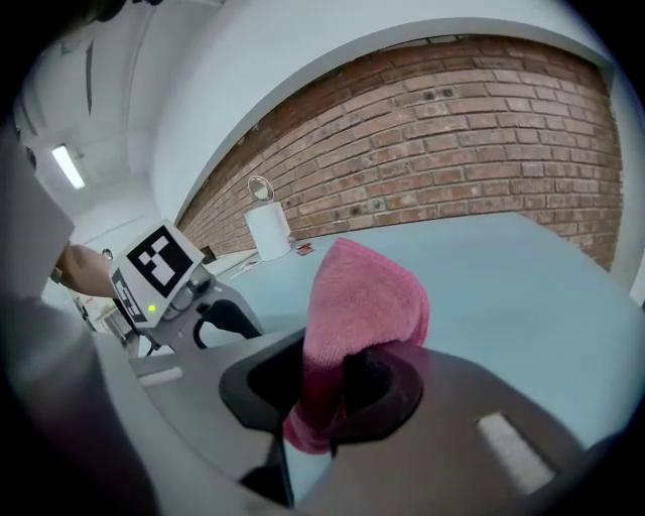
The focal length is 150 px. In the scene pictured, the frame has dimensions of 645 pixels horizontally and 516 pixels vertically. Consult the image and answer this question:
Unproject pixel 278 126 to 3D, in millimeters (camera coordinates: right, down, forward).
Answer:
(-216, -598, 578)

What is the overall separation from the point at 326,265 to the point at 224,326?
0.644ft

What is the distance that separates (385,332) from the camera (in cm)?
7.4

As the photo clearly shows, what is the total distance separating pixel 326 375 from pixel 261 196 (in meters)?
0.691

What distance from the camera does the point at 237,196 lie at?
90.1 cm

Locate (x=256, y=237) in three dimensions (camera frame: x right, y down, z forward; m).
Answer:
(-0.273, -0.066, 0.580)

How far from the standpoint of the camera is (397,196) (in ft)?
1.642

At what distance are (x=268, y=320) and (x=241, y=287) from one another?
235 millimetres

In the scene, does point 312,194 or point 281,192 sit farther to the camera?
point 281,192

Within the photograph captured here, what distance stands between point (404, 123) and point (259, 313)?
687 millimetres

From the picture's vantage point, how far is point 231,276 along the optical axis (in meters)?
0.555

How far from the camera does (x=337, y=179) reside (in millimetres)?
579

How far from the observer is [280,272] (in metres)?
0.442

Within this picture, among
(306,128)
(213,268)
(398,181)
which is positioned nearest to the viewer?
(398,181)

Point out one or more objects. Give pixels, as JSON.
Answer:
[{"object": "cloth", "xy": [363, 303]}]

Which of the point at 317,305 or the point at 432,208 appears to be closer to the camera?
the point at 317,305

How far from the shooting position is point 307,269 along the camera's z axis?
40.4cm

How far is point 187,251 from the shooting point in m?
0.127
